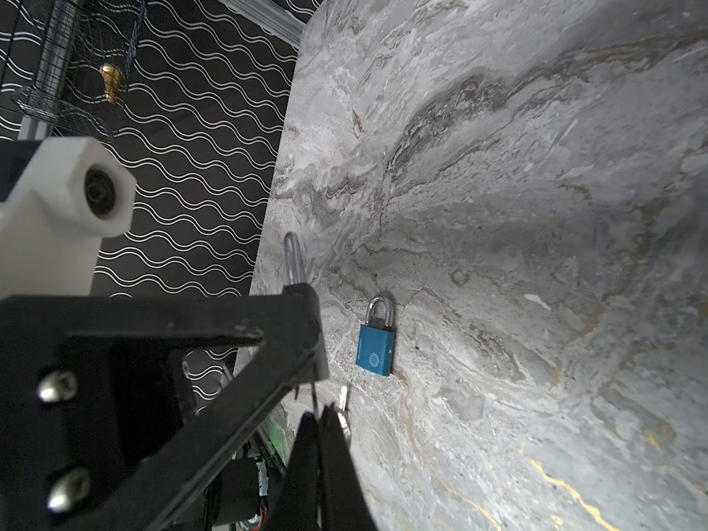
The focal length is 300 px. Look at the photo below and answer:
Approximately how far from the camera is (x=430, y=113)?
10.84 inches

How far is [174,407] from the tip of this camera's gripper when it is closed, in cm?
5.7

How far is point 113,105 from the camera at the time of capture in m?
0.482

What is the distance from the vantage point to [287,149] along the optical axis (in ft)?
1.842

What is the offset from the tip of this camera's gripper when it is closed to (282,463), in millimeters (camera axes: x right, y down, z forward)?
(-79, 184, 275)

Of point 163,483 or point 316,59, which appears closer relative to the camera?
point 163,483

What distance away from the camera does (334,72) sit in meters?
0.453

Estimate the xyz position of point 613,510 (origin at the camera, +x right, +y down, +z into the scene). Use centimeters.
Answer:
(11.2, 10.0, 14.6)

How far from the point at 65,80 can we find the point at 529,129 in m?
0.667

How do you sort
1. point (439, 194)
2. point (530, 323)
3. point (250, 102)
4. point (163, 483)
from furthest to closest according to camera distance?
point (250, 102), point (439, 194), point (530, 323), point (163, 483)

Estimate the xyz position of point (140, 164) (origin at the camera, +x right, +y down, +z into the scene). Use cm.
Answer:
(-40.7, -18.0, 51.6)

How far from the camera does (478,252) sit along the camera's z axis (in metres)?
0.216

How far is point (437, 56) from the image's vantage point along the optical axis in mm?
280

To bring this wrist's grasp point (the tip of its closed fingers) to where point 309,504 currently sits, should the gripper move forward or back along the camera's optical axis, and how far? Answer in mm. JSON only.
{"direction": "back", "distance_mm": 34}

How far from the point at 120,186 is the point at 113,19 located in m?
0.611

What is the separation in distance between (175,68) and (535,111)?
64.0 centimetres

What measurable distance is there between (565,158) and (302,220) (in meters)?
0.334

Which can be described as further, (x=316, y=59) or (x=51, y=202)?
(x=316, y=59)

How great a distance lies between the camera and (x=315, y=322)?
86mm

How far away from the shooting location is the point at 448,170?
0.816ft

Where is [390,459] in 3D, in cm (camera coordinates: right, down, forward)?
(2.7, 14.4, 24.4)

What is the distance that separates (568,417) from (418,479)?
0.363ft

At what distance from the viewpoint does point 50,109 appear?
1.368 feet

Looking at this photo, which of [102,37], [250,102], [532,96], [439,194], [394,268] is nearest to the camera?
[532,96]

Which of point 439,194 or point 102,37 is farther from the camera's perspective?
point 102,37

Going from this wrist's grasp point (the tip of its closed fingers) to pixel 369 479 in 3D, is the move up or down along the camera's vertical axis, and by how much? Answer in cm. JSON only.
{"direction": "down", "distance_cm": 12.0}

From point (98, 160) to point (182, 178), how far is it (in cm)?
53.3
